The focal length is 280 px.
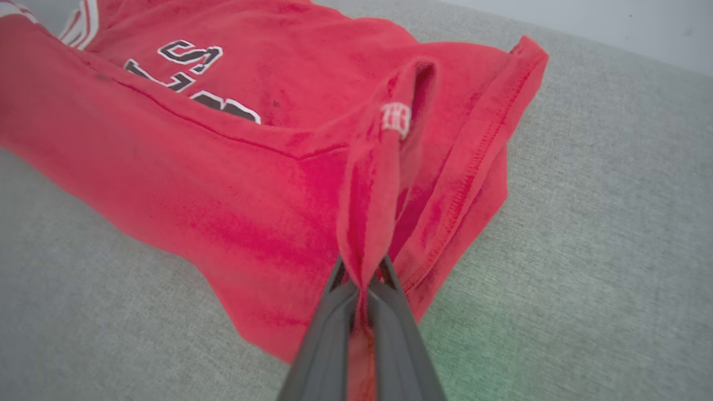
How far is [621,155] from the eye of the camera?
163mm

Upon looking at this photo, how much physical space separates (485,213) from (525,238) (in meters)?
0.025

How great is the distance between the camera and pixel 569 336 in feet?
0.406

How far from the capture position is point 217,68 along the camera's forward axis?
18.8 cm

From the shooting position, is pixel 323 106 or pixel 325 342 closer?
pixel 325 342

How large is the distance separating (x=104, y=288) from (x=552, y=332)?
23.4cm

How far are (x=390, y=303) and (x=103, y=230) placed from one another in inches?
7.24

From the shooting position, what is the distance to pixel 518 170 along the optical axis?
0.159m

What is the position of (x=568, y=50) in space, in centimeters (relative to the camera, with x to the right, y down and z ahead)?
(16.8, -11.8, 21.1)

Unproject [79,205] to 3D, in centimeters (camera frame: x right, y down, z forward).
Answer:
(-17.3, 0.4, 16.6)

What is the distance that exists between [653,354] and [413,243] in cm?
12.3

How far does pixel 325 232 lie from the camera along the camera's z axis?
0.136 m

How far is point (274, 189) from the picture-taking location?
146 mm

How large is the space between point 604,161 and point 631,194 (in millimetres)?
23

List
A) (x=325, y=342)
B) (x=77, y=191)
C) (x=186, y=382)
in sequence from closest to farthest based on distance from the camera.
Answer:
(x=325, y=342), (x=186, y=382), (x=77, y=191)

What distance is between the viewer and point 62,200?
0.556 ft

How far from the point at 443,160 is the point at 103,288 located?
20.1 centimetres

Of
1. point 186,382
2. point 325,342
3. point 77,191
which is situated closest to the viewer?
point 325,342

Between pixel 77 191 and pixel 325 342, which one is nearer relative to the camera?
pixel 325 342

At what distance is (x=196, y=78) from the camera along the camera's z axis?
0.610ft

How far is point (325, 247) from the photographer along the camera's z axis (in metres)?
0.135

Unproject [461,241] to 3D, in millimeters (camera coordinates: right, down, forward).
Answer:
(52, 21, 135)
